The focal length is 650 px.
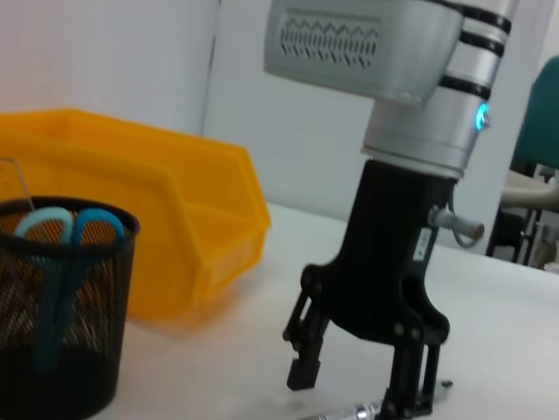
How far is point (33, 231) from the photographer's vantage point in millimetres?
328

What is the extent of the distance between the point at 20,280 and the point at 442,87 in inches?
8.92

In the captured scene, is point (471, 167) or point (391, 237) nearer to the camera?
point (391, 237)

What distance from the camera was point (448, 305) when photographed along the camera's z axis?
619 millimetres

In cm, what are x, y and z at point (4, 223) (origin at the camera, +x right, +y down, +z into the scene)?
(-15.4, 0.7, 36.3)

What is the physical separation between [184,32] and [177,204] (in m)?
0.417

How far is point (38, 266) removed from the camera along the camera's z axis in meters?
0.322

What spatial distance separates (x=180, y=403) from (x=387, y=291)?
0.147m

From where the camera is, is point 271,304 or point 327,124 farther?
point 327,124

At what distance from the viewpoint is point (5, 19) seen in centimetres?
51.0

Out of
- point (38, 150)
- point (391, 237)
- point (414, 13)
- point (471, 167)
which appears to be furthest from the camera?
point (471, 167)

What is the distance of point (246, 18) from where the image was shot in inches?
33.63

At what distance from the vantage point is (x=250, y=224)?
0.560 m

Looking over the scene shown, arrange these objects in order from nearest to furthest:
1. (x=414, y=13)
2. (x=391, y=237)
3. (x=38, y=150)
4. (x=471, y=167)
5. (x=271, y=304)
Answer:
(x=414, y=13) < (x=391, y=237) < (x=38, y=150) < (x=271, y=304) < (x=471, y=167)

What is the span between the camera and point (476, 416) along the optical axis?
43.4 centimetres

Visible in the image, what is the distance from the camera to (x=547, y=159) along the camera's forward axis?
1716 mm

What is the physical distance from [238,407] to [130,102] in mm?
426

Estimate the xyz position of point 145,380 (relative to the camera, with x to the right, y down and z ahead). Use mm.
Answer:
(-83, 106, 405)

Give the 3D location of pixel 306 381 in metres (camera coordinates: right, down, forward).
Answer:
(0.017, 0.107, 0.407)

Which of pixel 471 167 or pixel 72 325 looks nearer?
pixel 72 325

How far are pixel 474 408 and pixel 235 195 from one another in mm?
253

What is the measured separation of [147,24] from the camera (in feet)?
2.328

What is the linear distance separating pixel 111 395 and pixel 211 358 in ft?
0.283
